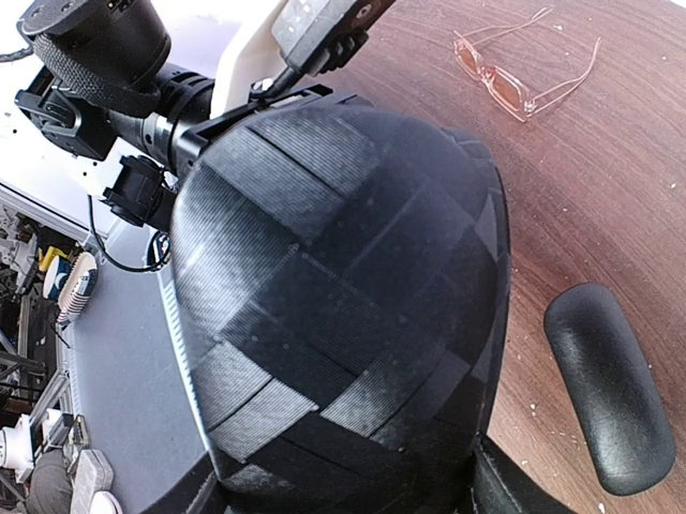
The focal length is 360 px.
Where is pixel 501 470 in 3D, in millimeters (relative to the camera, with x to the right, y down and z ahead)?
(34, 48, 66)

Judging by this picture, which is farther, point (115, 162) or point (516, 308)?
point (115, 162)

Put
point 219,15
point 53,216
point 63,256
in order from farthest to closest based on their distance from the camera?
point 63,256, point 53,216, point 219,15

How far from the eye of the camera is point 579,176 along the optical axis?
0.279m

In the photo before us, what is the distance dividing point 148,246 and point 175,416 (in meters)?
0.304

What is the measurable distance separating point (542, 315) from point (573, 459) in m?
0.118

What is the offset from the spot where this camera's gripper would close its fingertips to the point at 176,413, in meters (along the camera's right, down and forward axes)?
(-0.221, 0.149, 0.307)

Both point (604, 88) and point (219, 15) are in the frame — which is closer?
point (604, 88)

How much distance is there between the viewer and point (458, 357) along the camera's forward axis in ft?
0.183

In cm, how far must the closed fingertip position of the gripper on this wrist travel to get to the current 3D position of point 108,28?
18.0

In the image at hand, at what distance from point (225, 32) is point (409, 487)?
67.7 centimetres

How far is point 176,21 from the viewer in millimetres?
480

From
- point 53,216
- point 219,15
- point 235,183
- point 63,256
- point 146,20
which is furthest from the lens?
point 63,256

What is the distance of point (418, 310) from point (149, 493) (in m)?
0.534

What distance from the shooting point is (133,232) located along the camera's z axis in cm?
61.8

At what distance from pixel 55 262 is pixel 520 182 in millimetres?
966

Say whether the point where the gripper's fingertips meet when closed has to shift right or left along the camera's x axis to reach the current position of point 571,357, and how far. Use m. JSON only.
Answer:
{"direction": "right", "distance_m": 0.153}

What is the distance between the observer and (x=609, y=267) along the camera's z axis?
243 millimetres

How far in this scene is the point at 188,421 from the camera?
0.385 meters

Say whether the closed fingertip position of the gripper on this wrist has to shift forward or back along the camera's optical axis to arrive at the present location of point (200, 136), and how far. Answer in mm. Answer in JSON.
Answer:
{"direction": "forward", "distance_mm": 37}

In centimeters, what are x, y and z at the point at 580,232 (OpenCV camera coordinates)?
(19.6, -1.8, 26.4)

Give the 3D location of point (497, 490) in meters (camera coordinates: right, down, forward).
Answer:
(0.033, 0.052, 0.063)

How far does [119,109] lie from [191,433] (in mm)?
376

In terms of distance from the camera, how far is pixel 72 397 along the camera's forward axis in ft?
1.825

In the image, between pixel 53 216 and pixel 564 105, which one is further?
pixel 53 216

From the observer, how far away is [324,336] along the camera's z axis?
5.1 cm

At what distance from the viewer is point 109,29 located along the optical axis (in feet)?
0.354
